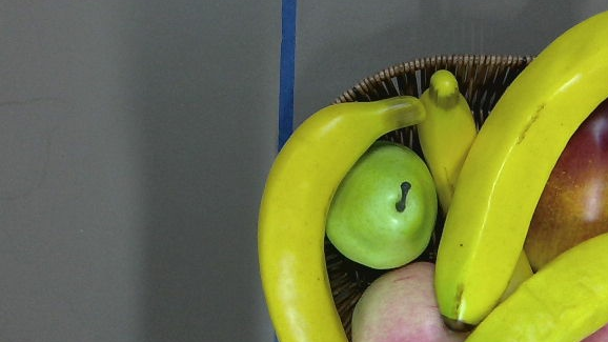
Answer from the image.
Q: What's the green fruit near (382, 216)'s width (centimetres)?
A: around 5.8 centimetres
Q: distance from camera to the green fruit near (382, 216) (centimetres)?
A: around 26.5 centimetres
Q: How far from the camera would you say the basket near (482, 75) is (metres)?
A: around 0.299 metres
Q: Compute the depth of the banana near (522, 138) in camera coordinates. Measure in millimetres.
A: around 260 millimetres
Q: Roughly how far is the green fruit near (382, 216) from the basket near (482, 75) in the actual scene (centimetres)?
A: around 10.8 centimetres
